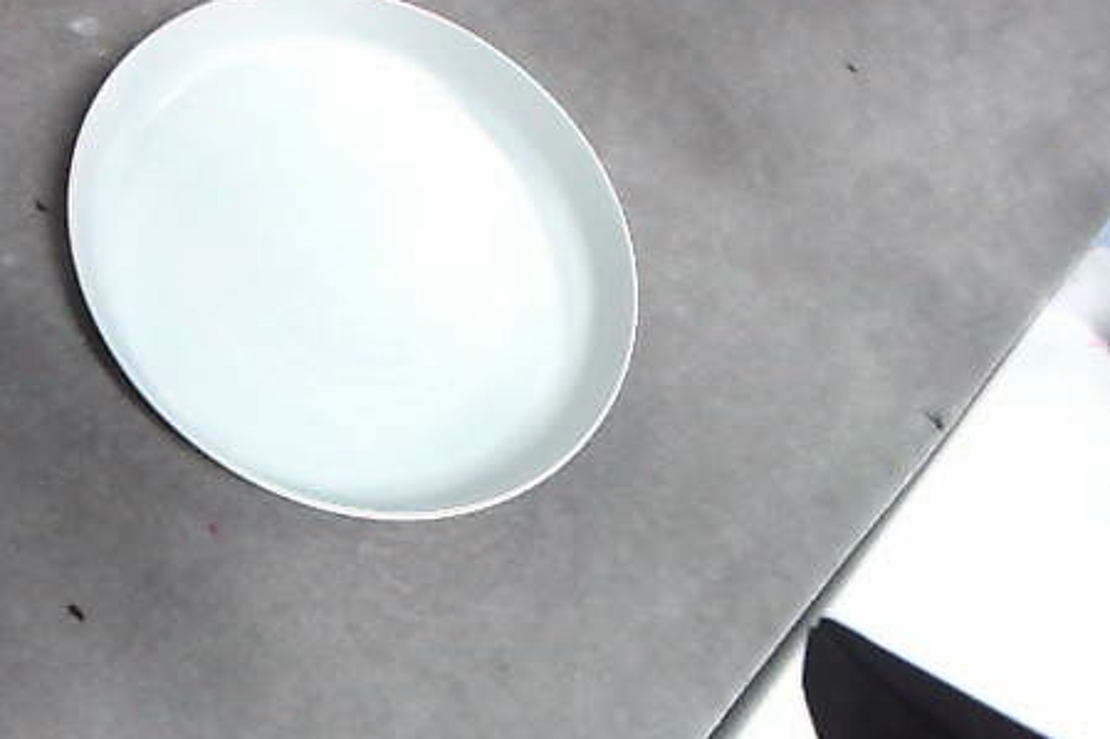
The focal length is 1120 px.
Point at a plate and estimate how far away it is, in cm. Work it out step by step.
Pixel: (354, 248)
Edges: (101, 85), (601, 418)
Size in the image = sqrt((601 - 101)**2 + (418 - 85)**2) = 601 px
True size ~ 18.8 cm
Distance = focal length * true size / size in the image = 1120 * 18.8 / 601 = 35.0 cm
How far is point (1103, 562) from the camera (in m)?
0.43
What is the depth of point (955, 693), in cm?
10.3
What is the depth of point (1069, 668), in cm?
40.8
